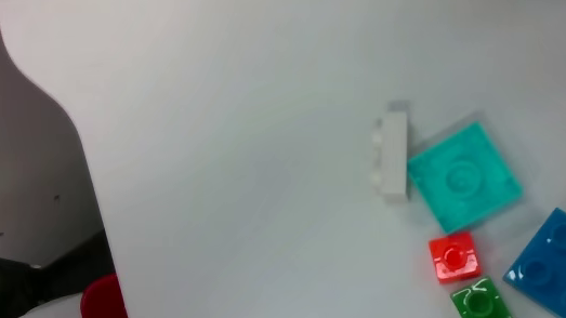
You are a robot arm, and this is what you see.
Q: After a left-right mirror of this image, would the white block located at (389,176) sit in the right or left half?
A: Left.
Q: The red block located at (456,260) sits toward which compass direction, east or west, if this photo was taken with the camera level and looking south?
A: West.
